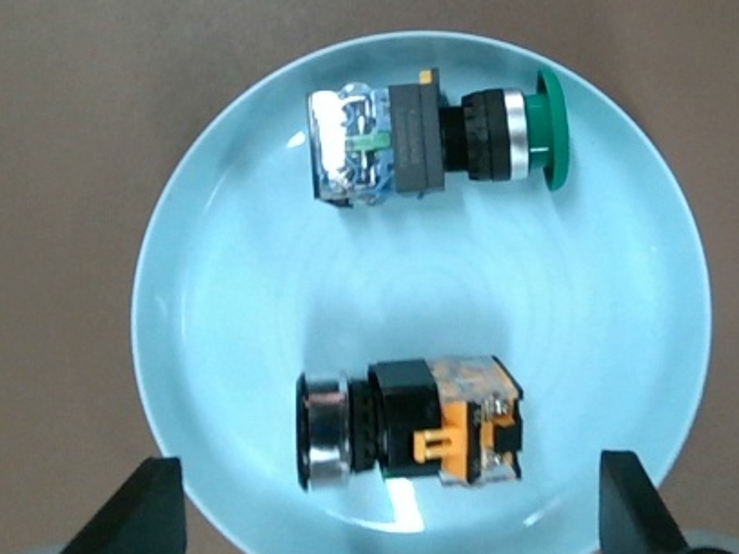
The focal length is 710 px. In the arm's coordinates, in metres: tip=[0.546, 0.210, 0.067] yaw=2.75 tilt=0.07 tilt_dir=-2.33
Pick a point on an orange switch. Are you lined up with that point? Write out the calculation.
Orange switch: at (416, 424)
Where the gripper would land: (401, 413)
Offset right in the image ≈ 0.004 m
Offset up in the image ≈ -0.004 m
Image right, in the arm's axes = (cos(yaw), sin(yaw)) = (cos(2.75), sin(2.75)) = (-0.924, 0.382)
Image up, in the arm's axes = (-sin(yaw), cos(yaw)) = (-0.382, -0.924)
Move = offset right × image right + offset up × image up = 0.004 × (-0.924, 0.382) + (-0.004) × (-0.382, -0.924) = (-0.002, 0.005) m
Target = tip + move = (0.546, 0.210) + (-0.002, 0.005) = (0.544, 0.215) m
Length of the move = √((-0.002)² + 0.005²) = 0.005 m
Lined up (within 0.02 m)? 0.005 < 0.02, so yes
